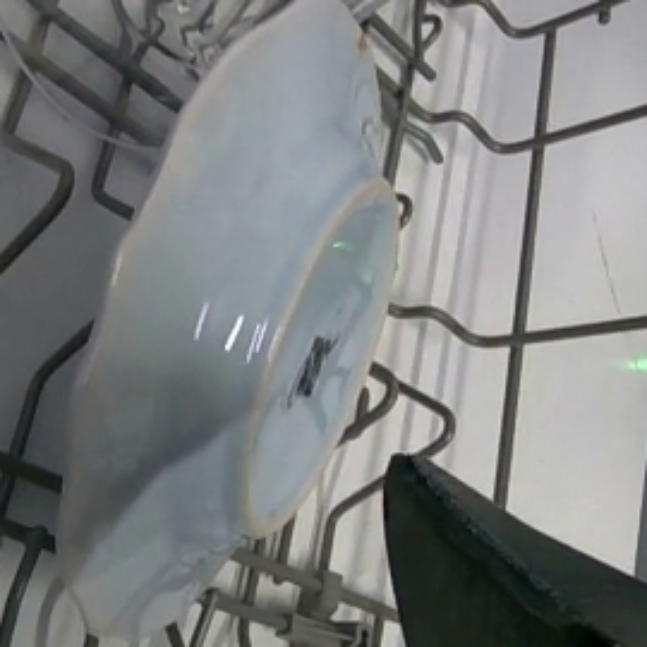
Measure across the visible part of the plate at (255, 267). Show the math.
Physical size ≈ 13.7 cm
Opposite edges: (138, 633), (342, 6)
Apparent size = sqrt((342 - 138)^2 + (633 - 6)^2) = 659 px
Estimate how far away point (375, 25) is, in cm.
33.9
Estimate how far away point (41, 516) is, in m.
0.228
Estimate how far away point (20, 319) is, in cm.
23.3
